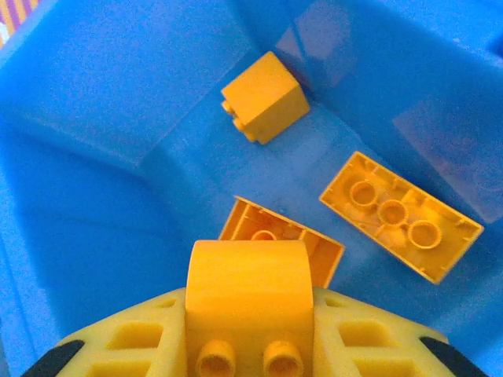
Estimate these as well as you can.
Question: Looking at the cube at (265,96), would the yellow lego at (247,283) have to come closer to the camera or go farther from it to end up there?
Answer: farther

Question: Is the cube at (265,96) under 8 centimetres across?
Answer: yes

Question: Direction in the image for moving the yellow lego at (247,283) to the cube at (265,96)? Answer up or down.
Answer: up

